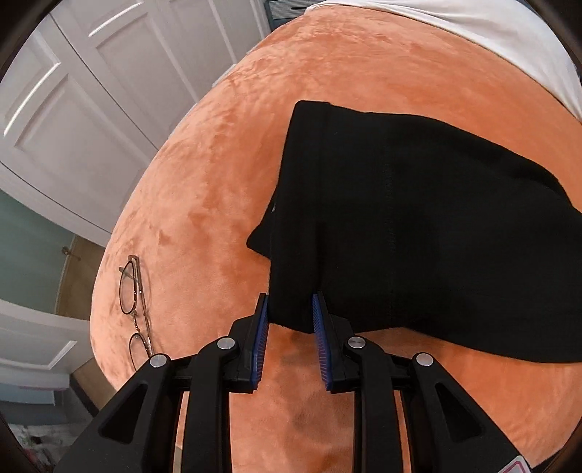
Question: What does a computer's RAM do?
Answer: Temporarily holds data in use

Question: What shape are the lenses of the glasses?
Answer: Rounded, like ovals

Question: From the camera, how far is the spot at (264, 79) in cm? Digits only.
Answer: 27.2

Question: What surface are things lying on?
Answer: They are on a soft, fuzzy orange cover, which looks like a bedspread.

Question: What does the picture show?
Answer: A black gripper is reaching toward a piece of dark clothing on a fuzzy orange cover, with a pair of glasses lying near the edge.

Question: From the camera's point of view, is the orange plush bed cover near (327, 91) more than 60 centimetres away? Reply YES or NO.
Answer: NO

